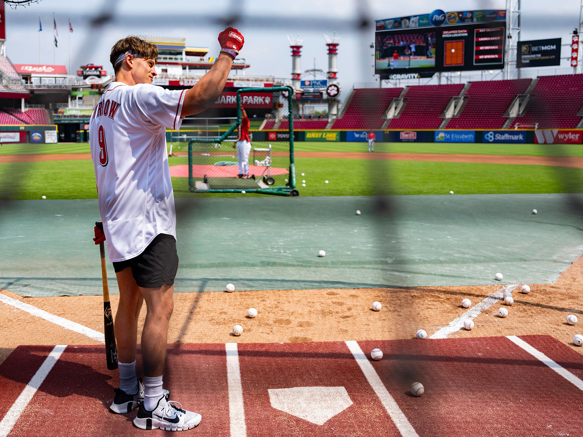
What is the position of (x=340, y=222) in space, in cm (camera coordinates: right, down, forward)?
(76, 7, 850)

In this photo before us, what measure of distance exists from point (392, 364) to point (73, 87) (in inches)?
112

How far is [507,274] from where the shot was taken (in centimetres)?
562

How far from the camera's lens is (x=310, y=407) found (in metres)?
2.85

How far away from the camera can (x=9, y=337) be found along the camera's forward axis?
371 cm

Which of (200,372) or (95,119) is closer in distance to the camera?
(95,119)

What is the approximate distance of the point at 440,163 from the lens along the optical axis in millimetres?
21980

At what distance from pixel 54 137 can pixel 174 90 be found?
137 feet

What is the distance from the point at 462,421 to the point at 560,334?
1.66 m

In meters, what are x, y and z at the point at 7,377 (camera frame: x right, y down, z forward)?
(-1.70, 0.95, 3.10)

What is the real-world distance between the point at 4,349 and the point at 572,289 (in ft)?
15.8

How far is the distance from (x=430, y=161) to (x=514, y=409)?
20954 mm

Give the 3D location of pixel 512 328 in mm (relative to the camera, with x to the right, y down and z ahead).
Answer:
(1628, 812, 4090)

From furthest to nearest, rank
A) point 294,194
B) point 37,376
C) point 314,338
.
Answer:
point 294,194 → point 314,338 → point 37,376

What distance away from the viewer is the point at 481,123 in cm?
3812

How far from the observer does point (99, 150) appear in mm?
2589

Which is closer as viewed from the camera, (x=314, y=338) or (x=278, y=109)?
(x=314, y=338)

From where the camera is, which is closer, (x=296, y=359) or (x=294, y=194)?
(x=296, y=359)

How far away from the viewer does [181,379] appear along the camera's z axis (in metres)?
3.15

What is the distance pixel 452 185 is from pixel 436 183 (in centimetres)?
52

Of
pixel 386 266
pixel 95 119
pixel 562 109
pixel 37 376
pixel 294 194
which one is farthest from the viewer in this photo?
pixel 294 194

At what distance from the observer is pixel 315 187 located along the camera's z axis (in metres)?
13.6

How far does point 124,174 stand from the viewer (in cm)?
250
